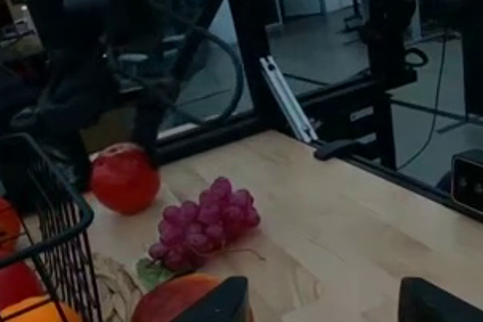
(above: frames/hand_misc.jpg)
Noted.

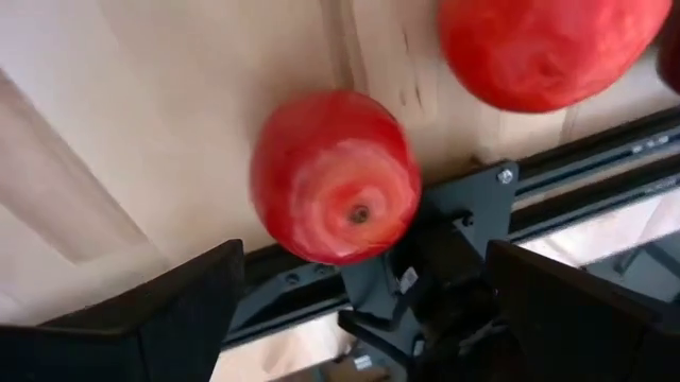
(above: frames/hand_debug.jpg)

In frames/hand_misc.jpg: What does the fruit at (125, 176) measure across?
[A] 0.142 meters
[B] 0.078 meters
[B]
